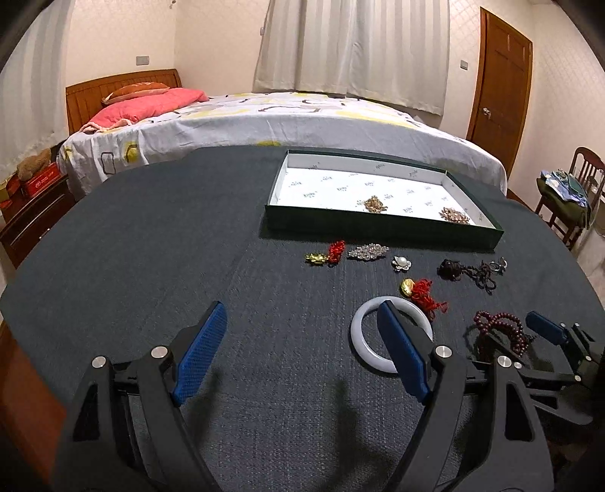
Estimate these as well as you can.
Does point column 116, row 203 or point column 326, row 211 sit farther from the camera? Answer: point column 116, row 203
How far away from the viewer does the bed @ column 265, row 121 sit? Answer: 61.7 centimetres
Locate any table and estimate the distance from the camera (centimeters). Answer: column 151, row 246, 23.4 centimetres
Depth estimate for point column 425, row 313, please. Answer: 18.2 centimetres
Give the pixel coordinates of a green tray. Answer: column 382, row 230
